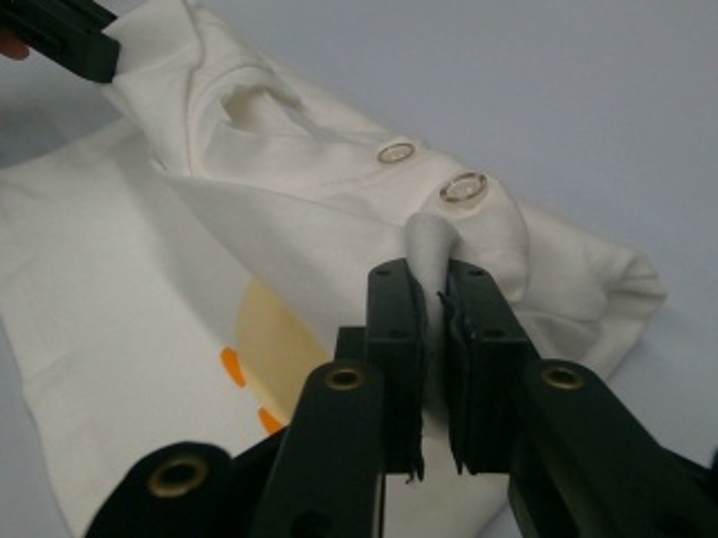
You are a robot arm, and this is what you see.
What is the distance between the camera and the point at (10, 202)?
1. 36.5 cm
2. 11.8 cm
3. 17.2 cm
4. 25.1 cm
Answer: 4. 25.1 cm
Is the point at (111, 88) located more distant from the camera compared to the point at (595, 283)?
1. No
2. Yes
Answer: 2. Yes
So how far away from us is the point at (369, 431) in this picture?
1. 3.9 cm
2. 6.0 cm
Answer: 2. 6.0 cm
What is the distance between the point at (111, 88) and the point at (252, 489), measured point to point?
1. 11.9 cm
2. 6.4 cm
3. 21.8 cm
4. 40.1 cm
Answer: 3. 21.8 cm
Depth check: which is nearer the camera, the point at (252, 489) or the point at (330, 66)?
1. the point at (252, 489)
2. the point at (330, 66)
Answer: 1. the point at (252, 489)
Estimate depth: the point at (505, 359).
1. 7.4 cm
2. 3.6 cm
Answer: 1. 7.4 cm
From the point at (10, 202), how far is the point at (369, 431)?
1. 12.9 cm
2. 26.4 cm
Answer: 2. 26.4 cm
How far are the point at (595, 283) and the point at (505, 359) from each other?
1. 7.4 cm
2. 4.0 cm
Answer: 1. 7.4 cm
